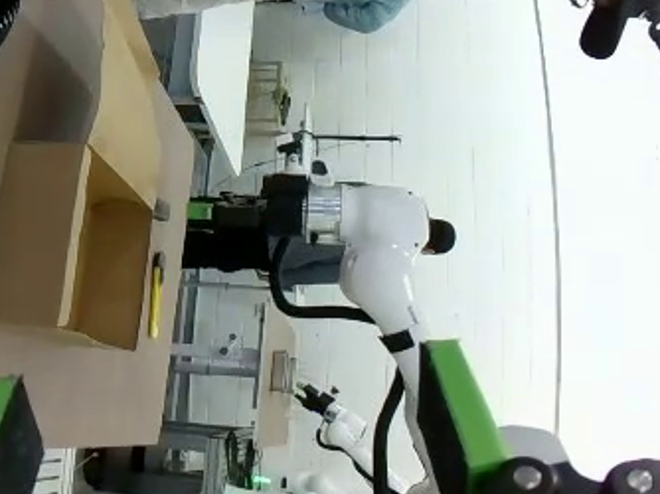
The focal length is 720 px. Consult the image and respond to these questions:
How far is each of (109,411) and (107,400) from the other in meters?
0.020

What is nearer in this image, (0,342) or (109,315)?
(0,342)

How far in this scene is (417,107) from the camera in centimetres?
489.9

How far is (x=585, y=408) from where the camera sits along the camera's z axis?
4254mm

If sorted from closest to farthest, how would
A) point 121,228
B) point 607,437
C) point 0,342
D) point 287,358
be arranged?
point 0,342 → point 121,228 → point 287,358 → point 607,437

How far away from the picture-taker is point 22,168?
647 mm

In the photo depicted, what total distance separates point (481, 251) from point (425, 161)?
720 millimetres

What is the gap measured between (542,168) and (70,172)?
440.8 cm

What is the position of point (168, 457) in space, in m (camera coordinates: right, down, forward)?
(-0.706, 0.971, 3.118)

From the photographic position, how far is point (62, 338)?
74.0 cm

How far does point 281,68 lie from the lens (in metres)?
5.083

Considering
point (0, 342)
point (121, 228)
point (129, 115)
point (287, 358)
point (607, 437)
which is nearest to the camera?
point (0, 342)

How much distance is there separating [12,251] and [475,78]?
465.9 centimetres

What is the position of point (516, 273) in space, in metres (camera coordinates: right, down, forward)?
(1.211, 0.186, 4.539)

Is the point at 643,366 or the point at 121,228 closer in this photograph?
the point at 121,228

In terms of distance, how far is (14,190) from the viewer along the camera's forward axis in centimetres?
64.3

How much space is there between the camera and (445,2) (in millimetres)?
5125

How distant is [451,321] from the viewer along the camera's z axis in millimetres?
4493

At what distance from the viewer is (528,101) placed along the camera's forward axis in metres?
4.833

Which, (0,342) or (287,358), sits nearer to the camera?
(0,342)

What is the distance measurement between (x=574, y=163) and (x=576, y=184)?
154 mm

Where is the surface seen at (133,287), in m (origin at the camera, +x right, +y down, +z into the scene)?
(-0.240, 0.052, 0.857)

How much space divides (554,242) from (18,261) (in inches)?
169.57
